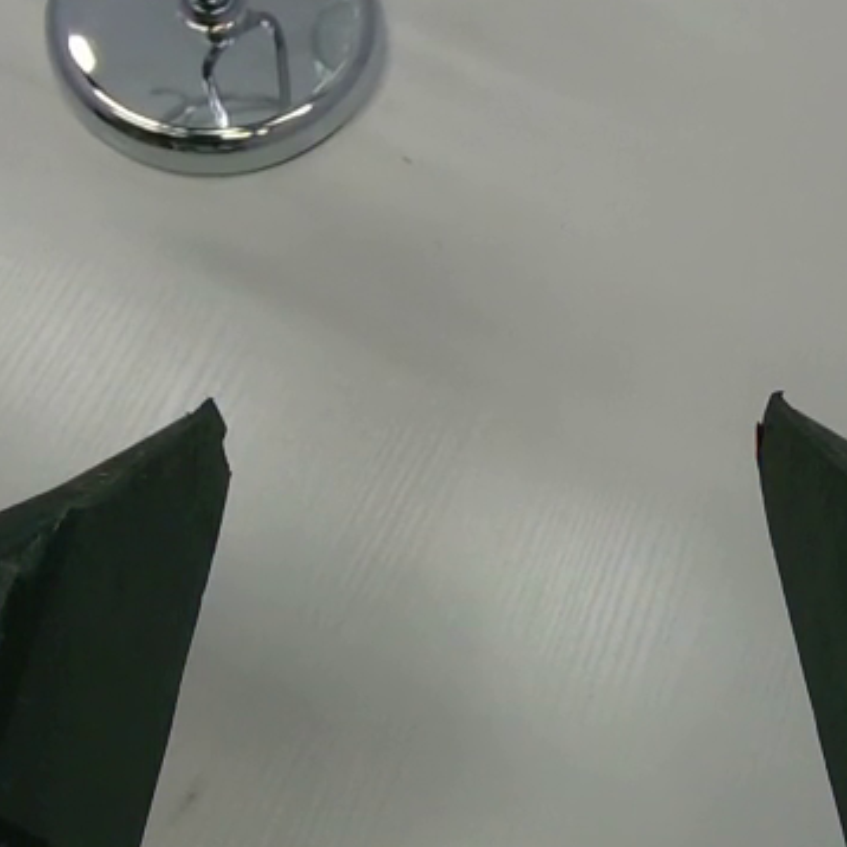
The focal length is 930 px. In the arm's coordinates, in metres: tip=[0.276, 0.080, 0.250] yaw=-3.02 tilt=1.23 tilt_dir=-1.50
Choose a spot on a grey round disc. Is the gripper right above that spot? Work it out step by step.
Grey round disc: pixel (126, 43)
Where the gripper would land: (436, 567)
Offset right in the image ≈ -0.140 m
Offset up in the image ≈ 0.217 m
Image right, in the arm's axes = (cos(yaw), sin(yaw)) = (cos(-3.02), sin(-3.02)) = (-0.993, -0.121)
Image up, in the arm's axes = (-sin(yaw), cos(yaw)) = (0.121, -0.993)
Move = offset right * image right + offset up * image up = -0.140 * (-0.993, -0.121) + 0.217 * (0.121, -0.993) = (0.165, -0.199) m
Goal = tip + move = (0.276, 0.080) + (0.165, -0.199) = (0.441, -0.119) m
Distance to move = sqrt(0.165^2 + (-0.199)^2) = 0.259 m
Lined up (within 0.02 m)? 0.259 >= 0.02, so no
